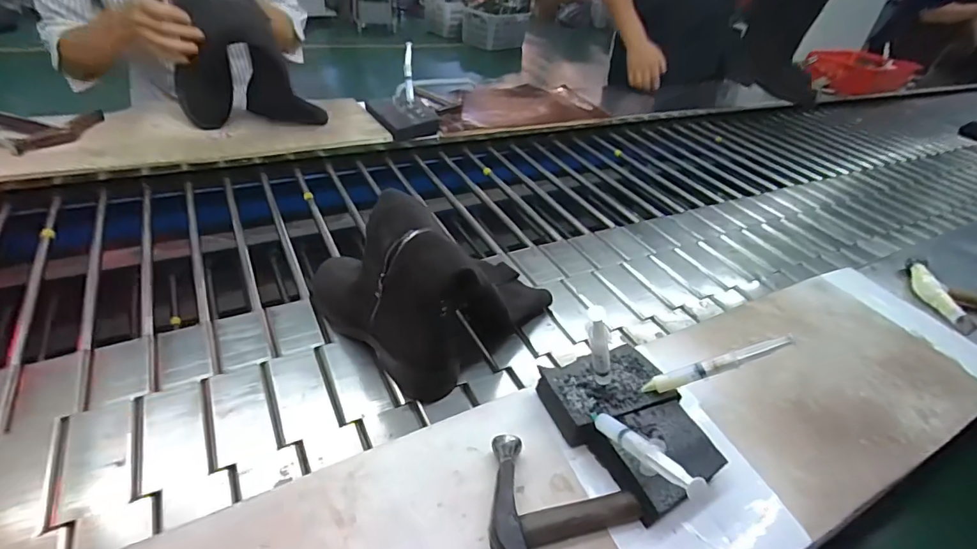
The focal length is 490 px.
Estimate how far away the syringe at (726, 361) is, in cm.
48.0
